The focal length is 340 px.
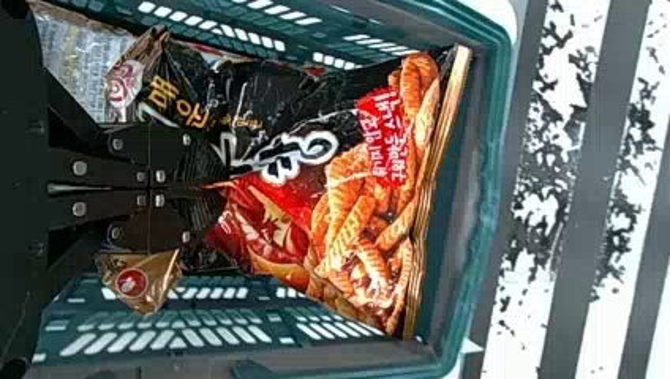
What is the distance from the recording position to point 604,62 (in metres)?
1.649

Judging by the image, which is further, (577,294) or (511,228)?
(577,294)

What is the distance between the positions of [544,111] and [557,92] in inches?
4.51

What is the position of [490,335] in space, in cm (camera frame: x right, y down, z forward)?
(70.5, 67.1, 154.3)

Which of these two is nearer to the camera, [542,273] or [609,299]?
[542,273]

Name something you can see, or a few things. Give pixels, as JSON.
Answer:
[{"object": "red badge", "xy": [143, 280]}]

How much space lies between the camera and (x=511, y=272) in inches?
60.97

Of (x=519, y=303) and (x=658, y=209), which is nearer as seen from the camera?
(x=519, y=303)

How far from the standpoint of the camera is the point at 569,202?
1661 mm

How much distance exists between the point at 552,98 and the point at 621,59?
0.548m

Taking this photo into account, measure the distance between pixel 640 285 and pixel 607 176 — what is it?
0.795m

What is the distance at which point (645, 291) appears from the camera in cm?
204.4

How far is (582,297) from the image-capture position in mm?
1796

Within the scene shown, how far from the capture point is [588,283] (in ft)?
5.913

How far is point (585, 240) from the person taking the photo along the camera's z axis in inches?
68.78

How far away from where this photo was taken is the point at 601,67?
5.389 feet

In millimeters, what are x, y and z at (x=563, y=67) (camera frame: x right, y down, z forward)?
(1031, -548, 1534)

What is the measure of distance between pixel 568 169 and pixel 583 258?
0.502m
